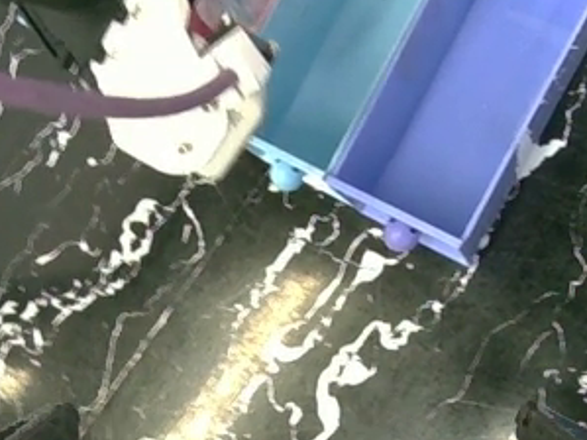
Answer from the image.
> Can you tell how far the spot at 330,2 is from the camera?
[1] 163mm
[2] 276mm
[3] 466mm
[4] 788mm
3
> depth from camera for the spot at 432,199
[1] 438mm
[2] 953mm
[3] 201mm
1
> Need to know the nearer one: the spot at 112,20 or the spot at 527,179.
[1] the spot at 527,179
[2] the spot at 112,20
2
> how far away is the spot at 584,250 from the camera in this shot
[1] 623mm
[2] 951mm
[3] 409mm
3
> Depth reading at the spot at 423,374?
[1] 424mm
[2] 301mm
1
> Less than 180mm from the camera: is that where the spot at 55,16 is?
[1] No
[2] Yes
1
